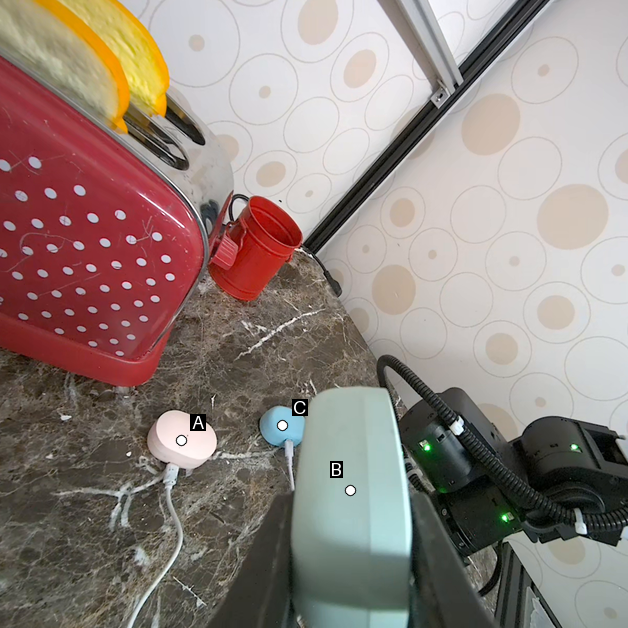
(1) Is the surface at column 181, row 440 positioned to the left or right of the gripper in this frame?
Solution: left
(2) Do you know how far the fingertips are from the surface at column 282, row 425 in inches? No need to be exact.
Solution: 13 inches
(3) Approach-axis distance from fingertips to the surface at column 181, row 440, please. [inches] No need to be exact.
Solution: 7 inches
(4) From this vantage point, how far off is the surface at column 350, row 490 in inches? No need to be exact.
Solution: 3 inches
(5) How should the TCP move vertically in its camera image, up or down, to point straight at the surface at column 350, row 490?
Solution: up
